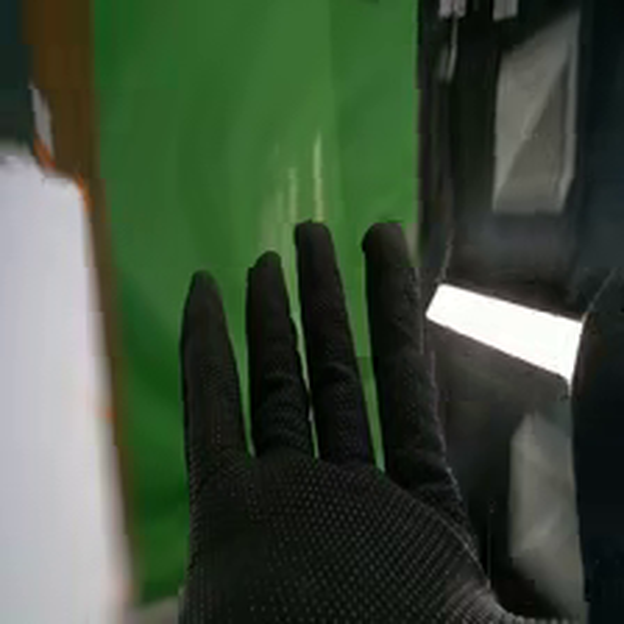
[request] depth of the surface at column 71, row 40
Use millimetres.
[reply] 381 millimetres, roughly.
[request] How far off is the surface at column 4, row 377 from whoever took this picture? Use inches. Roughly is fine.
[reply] I'd say 9 inches.
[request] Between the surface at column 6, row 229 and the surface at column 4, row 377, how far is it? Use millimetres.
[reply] The distance is about 66 millimetres.
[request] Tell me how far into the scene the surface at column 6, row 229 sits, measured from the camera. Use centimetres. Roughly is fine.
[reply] The depth is 24 centimetres.
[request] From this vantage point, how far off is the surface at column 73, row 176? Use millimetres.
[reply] 357 millimetres from the camera.
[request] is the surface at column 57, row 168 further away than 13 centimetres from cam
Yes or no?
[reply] yes
